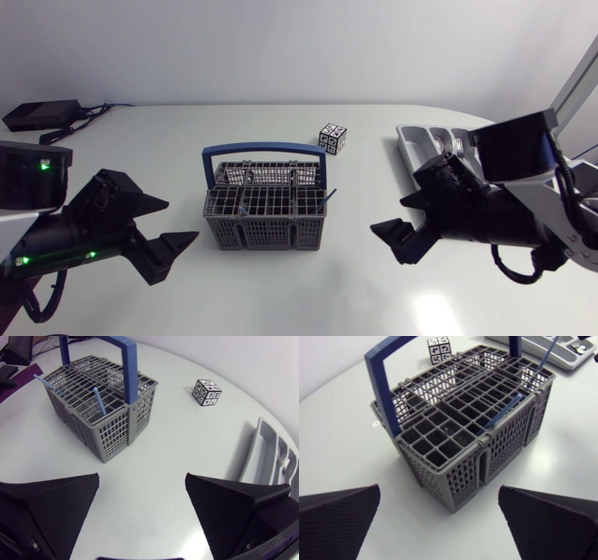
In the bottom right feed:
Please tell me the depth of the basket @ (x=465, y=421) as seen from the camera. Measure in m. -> 0.209 m
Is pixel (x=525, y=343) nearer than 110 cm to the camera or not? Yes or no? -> Yes
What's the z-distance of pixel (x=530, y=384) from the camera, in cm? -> 22.2 cm
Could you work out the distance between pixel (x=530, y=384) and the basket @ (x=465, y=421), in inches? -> 4.0 in
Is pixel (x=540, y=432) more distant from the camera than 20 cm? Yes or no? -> Yes
